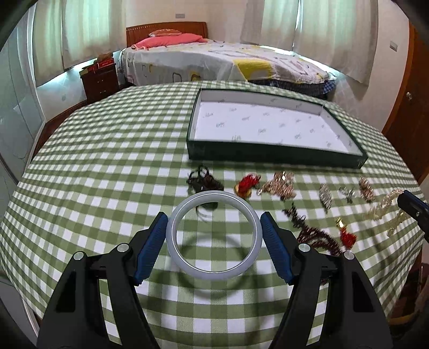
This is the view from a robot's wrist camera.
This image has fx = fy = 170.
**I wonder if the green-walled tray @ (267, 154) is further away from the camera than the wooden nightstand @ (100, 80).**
Nope.

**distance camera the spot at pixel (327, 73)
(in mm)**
1074 mm.

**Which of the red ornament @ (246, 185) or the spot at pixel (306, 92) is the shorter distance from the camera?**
The red ornament @ (246, 185).

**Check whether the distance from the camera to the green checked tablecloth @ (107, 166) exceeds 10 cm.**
Yep.

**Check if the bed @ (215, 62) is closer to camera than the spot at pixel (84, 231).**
Nope.

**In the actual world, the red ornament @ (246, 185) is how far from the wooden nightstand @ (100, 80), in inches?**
84.8 in.

